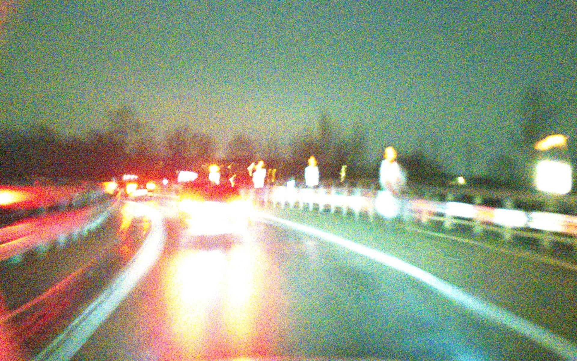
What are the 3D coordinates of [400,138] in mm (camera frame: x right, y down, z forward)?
(3929, -1353, 17746)

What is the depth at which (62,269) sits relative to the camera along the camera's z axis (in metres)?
8.24

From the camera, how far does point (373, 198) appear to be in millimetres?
18359

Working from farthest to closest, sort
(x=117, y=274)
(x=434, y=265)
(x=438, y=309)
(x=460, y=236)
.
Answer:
(x=460, y=236)
(x=434, y=265)
(x=117, y=274)
(x=438, y=309)

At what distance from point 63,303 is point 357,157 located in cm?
1319

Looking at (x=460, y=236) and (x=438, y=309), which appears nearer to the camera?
(x=438, y=309)

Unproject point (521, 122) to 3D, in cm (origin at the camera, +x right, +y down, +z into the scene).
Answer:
(481, -110, 1021)

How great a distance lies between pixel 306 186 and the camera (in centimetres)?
2541

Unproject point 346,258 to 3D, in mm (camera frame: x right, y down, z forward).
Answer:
(1115, 1594, 10078)

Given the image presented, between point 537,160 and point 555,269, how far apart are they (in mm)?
2181

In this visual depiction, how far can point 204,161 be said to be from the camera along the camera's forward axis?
47.0m

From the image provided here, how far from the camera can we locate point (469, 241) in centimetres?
1205

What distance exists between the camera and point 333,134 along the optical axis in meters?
25.2

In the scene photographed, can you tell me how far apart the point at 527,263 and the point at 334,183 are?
15832mm

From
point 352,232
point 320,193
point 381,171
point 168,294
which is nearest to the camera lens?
point 168,294

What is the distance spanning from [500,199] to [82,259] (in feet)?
30.4

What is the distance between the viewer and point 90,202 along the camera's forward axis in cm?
1260

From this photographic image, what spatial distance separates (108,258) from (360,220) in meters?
10.7

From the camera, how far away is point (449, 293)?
6.93 m

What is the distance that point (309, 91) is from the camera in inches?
986

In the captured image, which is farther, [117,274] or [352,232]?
[352,232]

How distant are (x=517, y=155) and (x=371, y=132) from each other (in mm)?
7961

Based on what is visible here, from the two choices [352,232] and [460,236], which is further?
[352,232]
